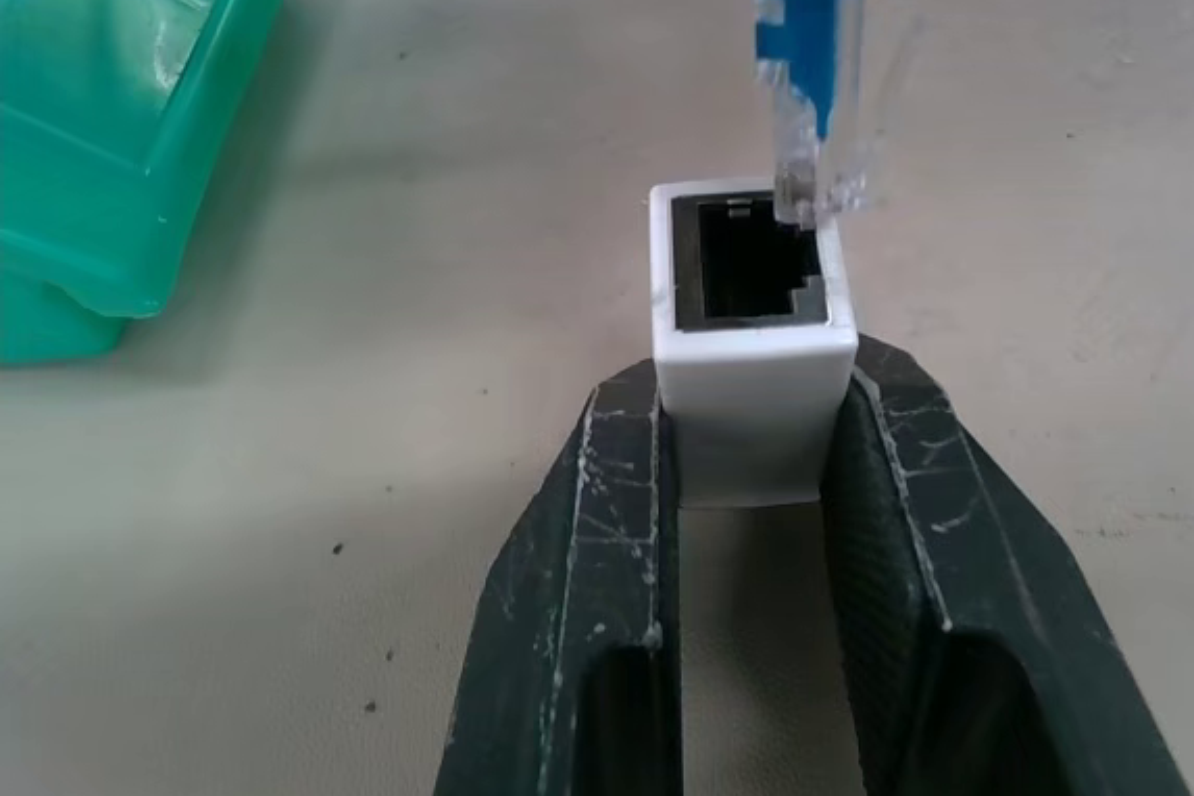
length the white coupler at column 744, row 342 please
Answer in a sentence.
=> I make the white coupler at column 744, row 342 about 3.6 centimetres.
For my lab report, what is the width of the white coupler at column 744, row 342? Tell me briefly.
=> Just about 1.8 centimetres.
